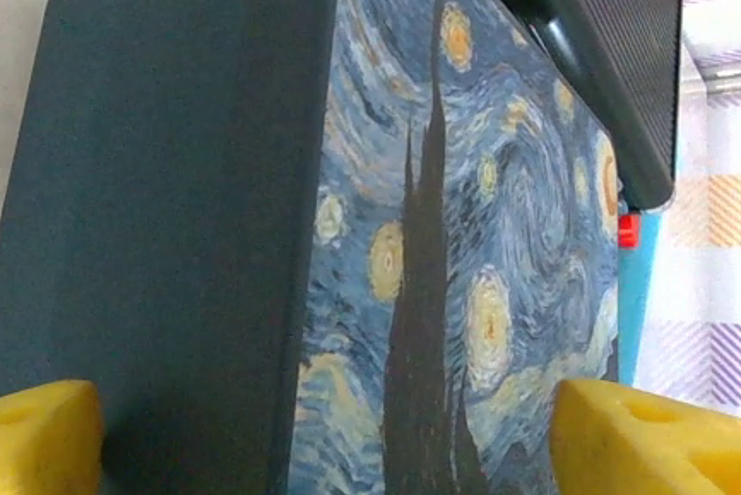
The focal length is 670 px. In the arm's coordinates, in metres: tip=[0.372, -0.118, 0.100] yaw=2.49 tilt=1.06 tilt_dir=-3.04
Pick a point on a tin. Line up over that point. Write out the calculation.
Tin: pixel (177, 264)
Where the gripper would land: (326, 417)
Gap right in the image ≈ -0.012 m
Gap up in the image ≈ 0.021 m
Image right, in the arm's axes = (cos(yaw), sin(yaw)) = (cos(2.49), sin(2.49)) = (-0.795, 0.606)
Image up, in the arm's axes = (-sin(yaw), cos(yaw)) = (-0.606, -0.795)
Move = gap right × image right + gap up × image up = -0.012 × (-0.795, 0.606) + 0.021 × (-0.606, -0.795) = (-0.003, -0.024) m
Target = tip + move = (0.372, -0.118) + (-0.003, -0.024) = (0.369, -0.142) m
Length of the move = √((-0.003)² + (-0.024)²) = 0.024 m
Lined up to begin with (within 0.02 m)? 0.024 ≥ 0.02, so no
